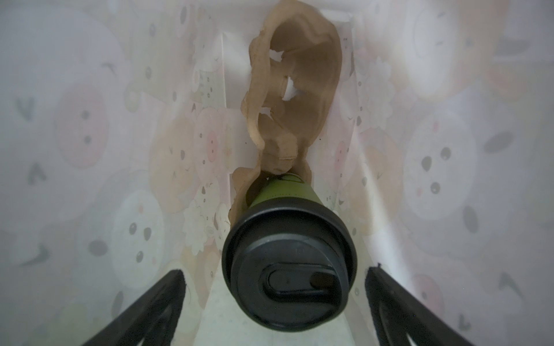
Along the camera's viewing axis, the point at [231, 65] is 20.6 cm out.
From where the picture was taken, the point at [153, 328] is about 7.8 cm away.
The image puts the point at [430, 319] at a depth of 6.2 cm.
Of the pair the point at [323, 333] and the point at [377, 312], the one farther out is the point at [323, 333].
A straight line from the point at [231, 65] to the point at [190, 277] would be 19.6 cm long.
